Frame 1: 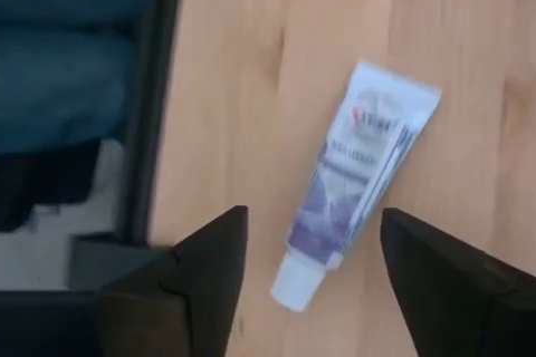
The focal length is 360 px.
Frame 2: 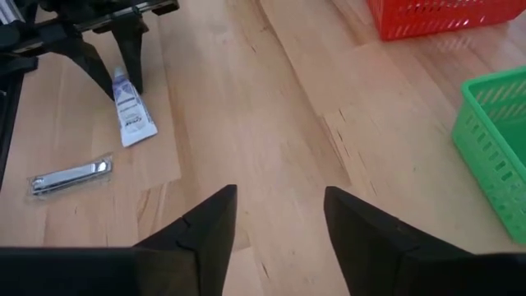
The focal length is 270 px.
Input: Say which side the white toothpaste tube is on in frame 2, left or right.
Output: Left.
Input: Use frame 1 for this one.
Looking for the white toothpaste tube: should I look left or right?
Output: Right.
